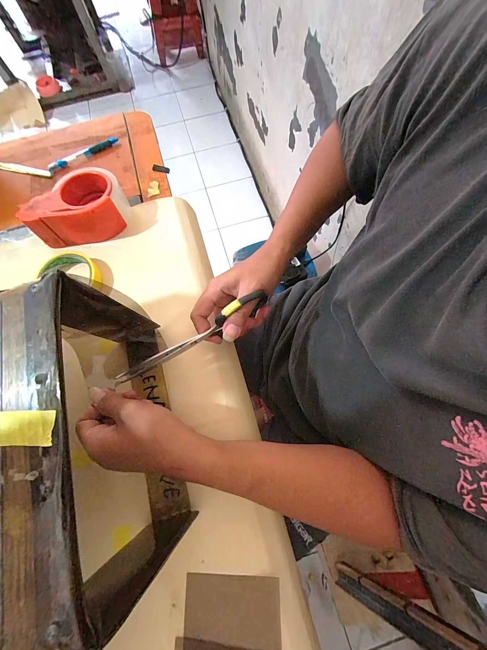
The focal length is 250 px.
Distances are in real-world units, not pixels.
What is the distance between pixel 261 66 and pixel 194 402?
4.195 feet

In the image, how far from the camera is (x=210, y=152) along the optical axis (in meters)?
1.658

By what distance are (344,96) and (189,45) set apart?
2274mm

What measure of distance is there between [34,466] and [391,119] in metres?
0.386

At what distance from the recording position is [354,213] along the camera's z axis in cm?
64.5

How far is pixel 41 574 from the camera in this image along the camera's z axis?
0.131 metres

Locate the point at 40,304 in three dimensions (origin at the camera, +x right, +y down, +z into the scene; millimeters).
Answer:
(-142, -15, 175)

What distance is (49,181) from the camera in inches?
18.07

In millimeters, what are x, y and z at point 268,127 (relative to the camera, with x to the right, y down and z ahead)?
(108, -839, 1062)

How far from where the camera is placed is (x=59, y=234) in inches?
15.18

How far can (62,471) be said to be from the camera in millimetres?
144

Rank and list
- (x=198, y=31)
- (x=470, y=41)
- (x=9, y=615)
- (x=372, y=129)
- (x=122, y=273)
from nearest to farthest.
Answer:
(x=9, y=615), (x=470, y=41), (x=372, y=129), (x=122, y=273), (x=198, y=31)

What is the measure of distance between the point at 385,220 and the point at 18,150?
67.8cm

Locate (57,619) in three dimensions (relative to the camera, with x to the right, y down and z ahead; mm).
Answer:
(-91, 145, 123)

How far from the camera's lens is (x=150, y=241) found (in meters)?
0.408

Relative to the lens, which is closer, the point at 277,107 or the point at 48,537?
the point at 48,537

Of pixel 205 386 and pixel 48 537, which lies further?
pixel 205 386

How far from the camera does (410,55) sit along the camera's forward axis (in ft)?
0.659

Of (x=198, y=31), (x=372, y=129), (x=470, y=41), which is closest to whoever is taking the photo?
(x=470, y=41)

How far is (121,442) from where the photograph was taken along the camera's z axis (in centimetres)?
23.3

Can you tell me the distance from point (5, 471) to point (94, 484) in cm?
18.9

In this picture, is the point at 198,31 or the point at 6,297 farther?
the point at 198,31

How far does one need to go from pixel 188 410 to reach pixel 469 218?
323mm
